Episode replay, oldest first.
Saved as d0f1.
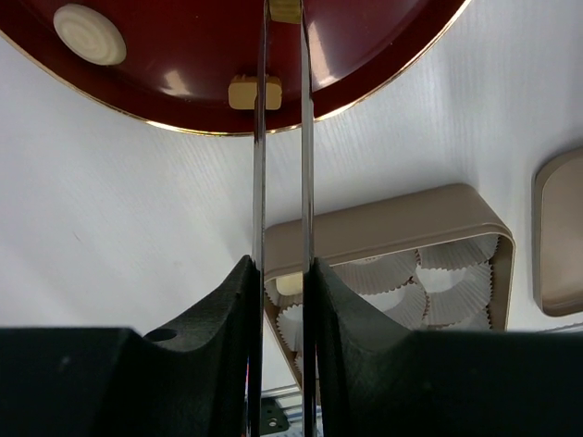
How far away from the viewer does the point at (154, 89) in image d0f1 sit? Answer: 0.231 m
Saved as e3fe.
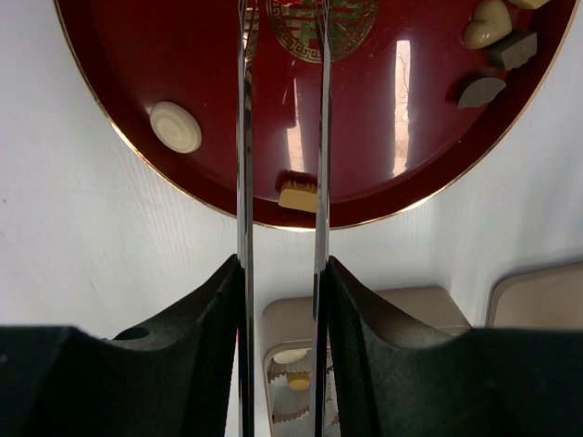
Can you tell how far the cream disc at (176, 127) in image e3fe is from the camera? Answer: 0.241 m
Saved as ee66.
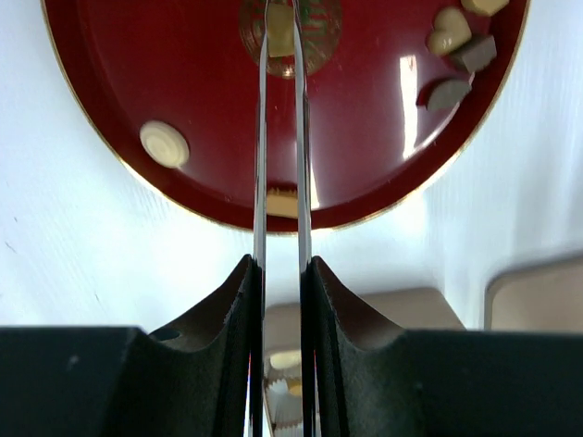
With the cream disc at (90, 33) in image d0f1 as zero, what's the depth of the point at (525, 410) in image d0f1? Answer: -0.172 m
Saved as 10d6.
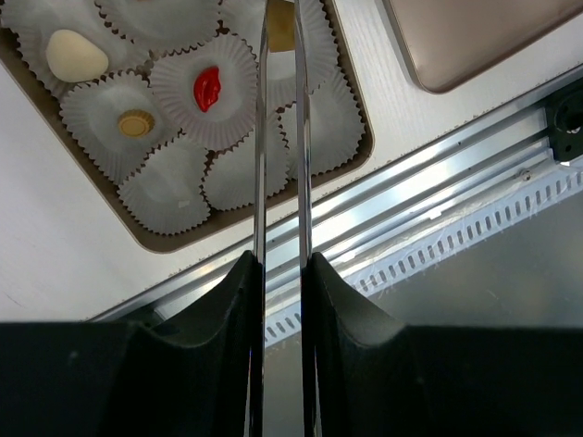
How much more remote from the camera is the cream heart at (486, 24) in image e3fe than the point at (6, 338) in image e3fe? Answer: 0.195 m
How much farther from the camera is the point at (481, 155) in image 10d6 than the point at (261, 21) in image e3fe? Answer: 0.110 m
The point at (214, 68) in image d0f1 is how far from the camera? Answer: 0.226 m
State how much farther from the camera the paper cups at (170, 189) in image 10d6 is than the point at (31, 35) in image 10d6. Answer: 0.072 m
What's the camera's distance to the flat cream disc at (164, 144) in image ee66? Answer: 0.263 m
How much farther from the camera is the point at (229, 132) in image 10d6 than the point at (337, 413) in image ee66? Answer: 0.203 m
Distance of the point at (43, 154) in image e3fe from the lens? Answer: 0.258 m
